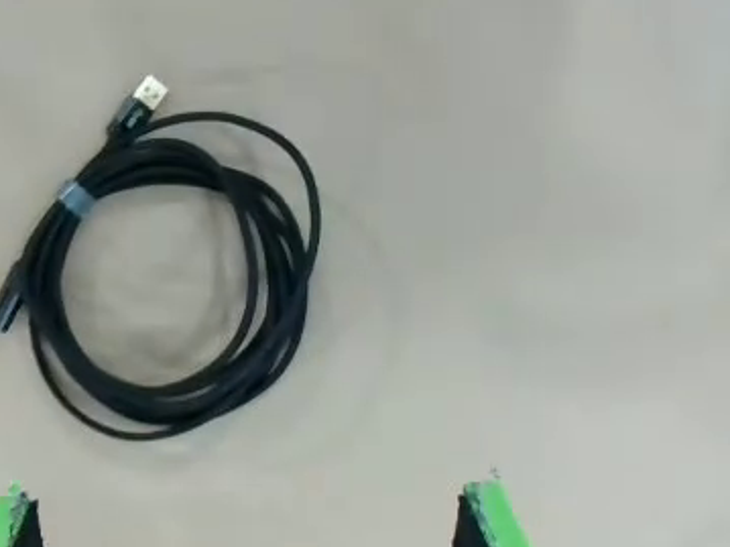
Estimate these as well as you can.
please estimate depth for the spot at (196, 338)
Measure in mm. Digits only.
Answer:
333
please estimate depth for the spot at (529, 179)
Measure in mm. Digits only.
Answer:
354
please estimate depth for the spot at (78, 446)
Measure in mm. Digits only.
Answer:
324
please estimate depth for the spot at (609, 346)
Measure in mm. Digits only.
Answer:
356
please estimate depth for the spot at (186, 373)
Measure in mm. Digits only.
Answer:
332
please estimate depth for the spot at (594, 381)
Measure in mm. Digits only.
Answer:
354
